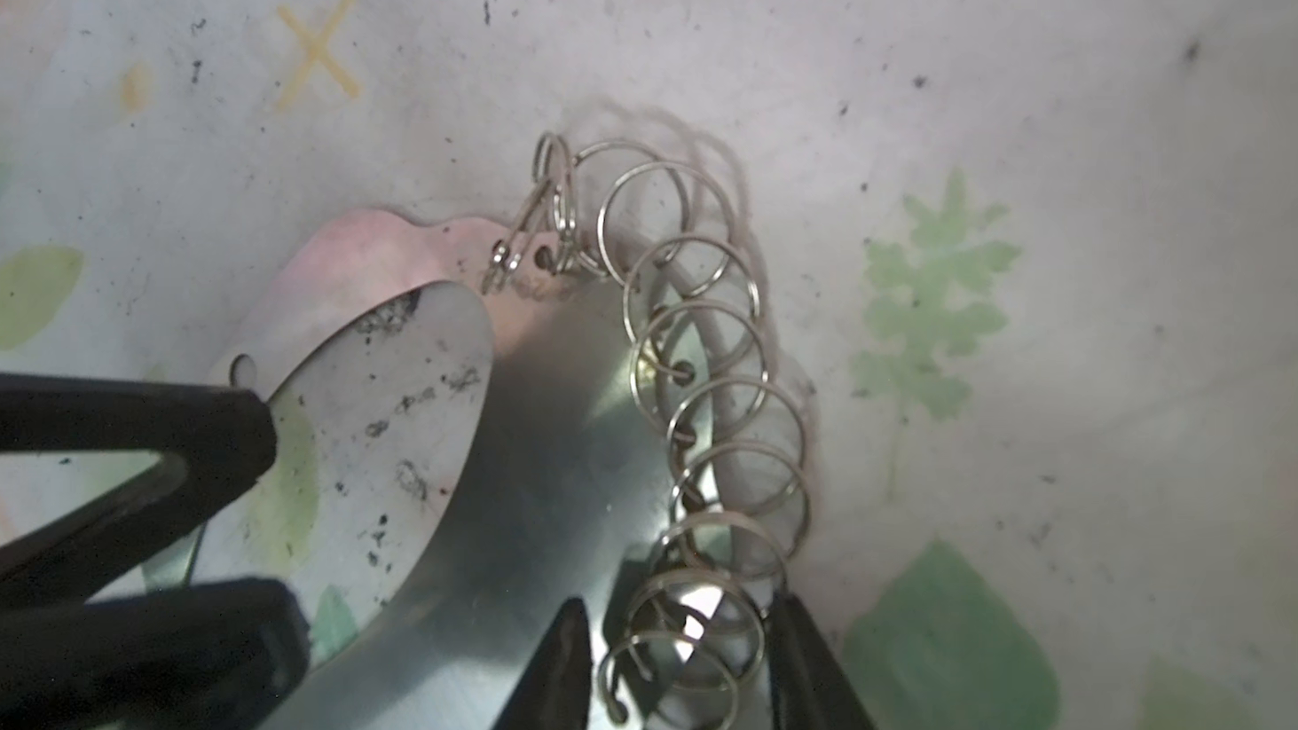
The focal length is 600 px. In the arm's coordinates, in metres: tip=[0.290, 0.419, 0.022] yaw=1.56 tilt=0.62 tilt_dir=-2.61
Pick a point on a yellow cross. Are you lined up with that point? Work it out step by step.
Yellow cross: at (313, 42)
Spot straight below the gripper: (688, 605)
Offset right in the picture ≈ -0.089 m
Offset up in the picture ≈ 0.106 m
Picture right, in the arm's axes = (cos(yaw), sin(yaw)) = (cos(1.56), sin(1.56)) = (0.011, 1.000)
Picture up, in the arm's axes = (-sin(yaw), cos(yaw)) = (-1.000, 0.011)
Move = offset right · picture right + offset up · picture up = -0.089 · (0.011, 1.000) + 0.106 · (-1.000, 0.011) = (-0.107, -0.088) m
Target = tip + move = (0.290, 0.419) + (-0.107, -0.088) = (0.183, 0.331) m
Length of the move = √((-0.107)² + (-0.088)²) = 0.139 m
Lined up (within 0.02 m)? 0.139 ≥ 0.02, so no
